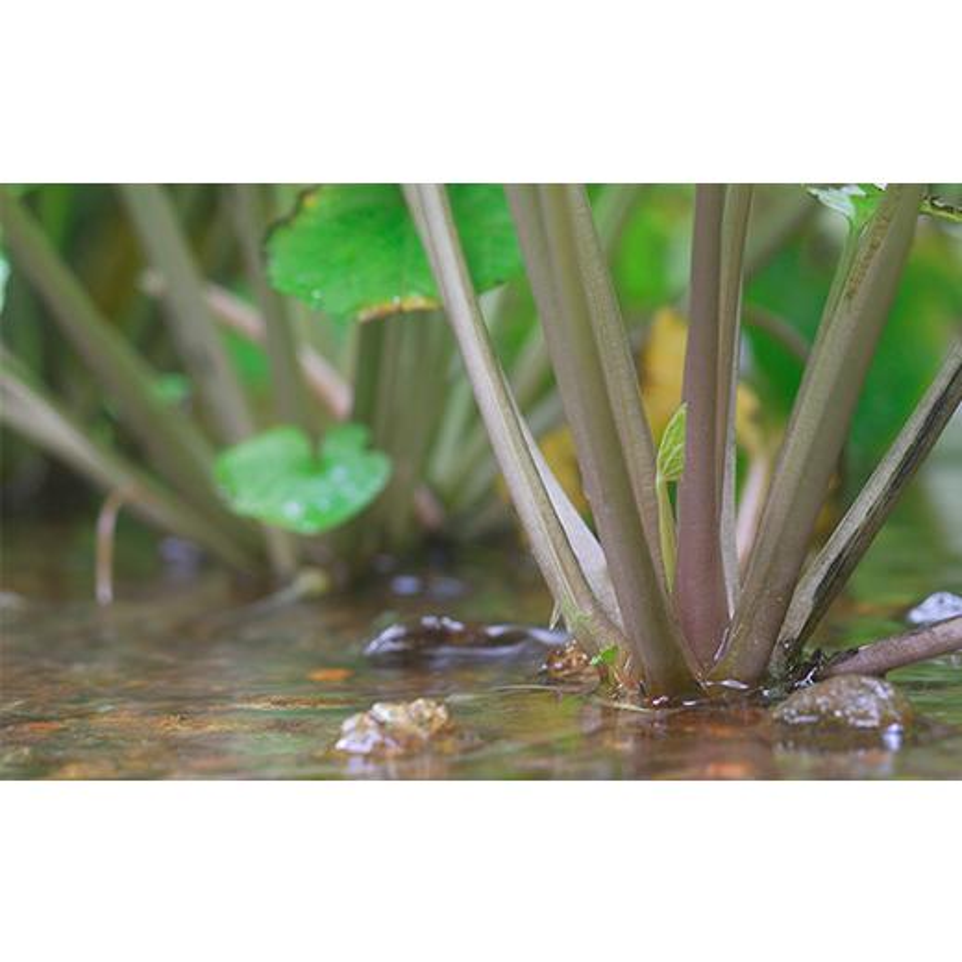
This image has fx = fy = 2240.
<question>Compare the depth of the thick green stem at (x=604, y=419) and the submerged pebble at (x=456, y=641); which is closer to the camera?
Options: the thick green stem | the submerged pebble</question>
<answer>the thick green stem</answer>
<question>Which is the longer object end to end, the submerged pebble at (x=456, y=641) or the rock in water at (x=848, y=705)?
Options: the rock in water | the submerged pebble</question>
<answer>the submerged pebble</answer>
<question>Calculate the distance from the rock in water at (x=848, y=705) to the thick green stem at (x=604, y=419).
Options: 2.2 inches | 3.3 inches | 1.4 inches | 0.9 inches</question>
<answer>3.3 inches</answer>
